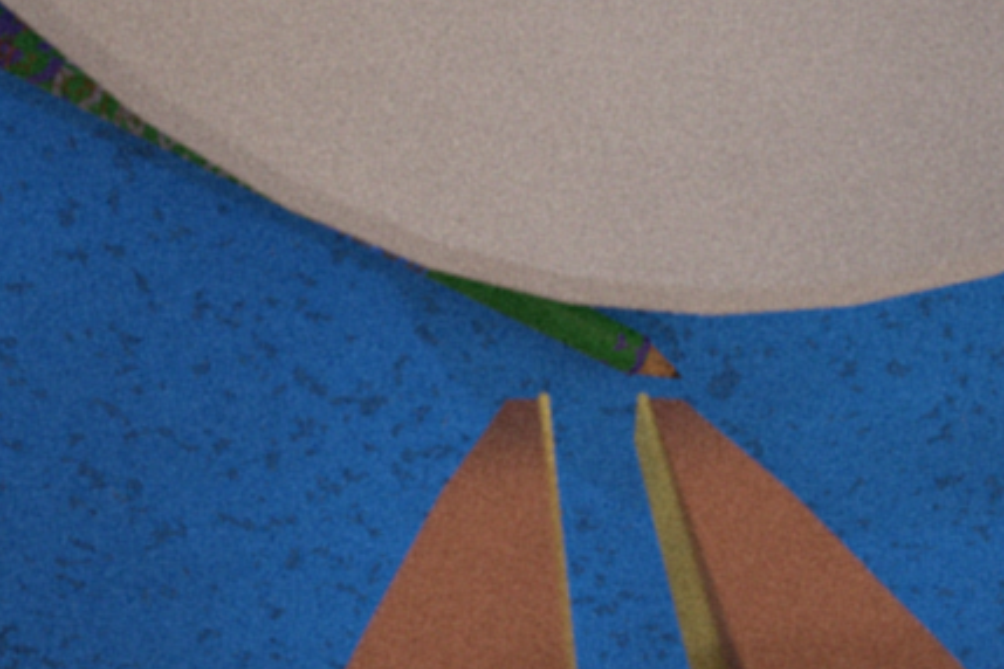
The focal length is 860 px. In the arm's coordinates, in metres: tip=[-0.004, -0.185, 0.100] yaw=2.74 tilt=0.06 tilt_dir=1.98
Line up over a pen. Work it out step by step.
Pen: pixel (52, 71)
Where the gripper would land: (541, 202)
Error right in the picture ≈ -0.066 m
Error up in the picture ≈ 0.022 m
Picture right, in the arm's axes = (cos(yaw), sin(yaw)) = (cos(2.74), sin(2.74)) = (-0.920, 0.391)
Picture up, in the arm's axes = (-sin(yaw), cos(yaw)) = (-0.391, -0.920)
Move = error right × picture right + error up × picture up = -0.066 × (-0.920, 0.391) + 0.022 × (-0.391, -0.920) = (0.052, -0.046) m
New position = tip + move = (-0.004, -0.185) + (0.052, -0.046) = (0.048, -0.231) m
Distance to move = √(0.052² + (-0.046)²) = 0.069 m
Lined up before moving (within 0.02 m)? 0.069 ≥ 0.02, so no
